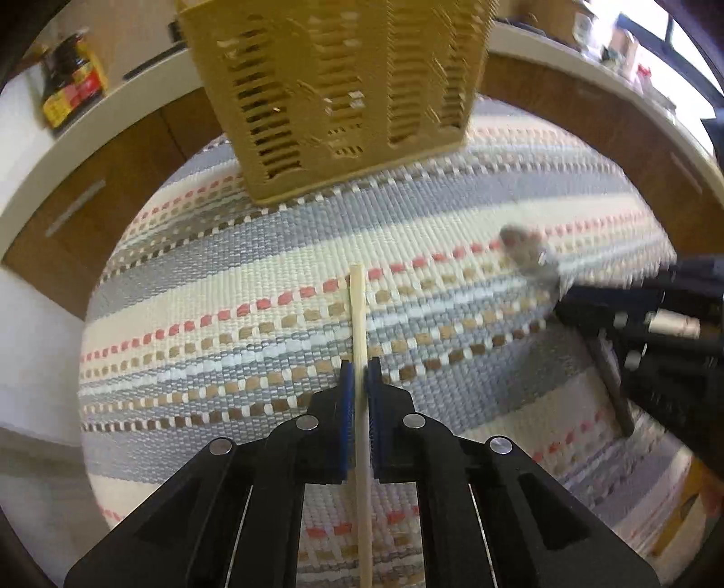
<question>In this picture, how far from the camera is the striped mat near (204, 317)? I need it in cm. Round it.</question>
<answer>15</answer>
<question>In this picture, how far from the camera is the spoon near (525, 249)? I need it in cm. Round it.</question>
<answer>16</answer>
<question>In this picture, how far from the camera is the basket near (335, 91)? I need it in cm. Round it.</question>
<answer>12</answer>
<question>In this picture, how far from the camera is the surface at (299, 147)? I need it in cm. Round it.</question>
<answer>15</answer>
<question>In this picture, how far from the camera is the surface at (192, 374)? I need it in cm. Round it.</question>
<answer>13</answer>
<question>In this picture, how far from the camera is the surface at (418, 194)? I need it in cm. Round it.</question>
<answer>18</answer>
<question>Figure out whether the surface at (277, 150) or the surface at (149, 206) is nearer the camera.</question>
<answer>surface at (277, 150)</answer>
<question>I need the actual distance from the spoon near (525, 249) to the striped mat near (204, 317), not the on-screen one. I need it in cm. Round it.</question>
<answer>21</answer>
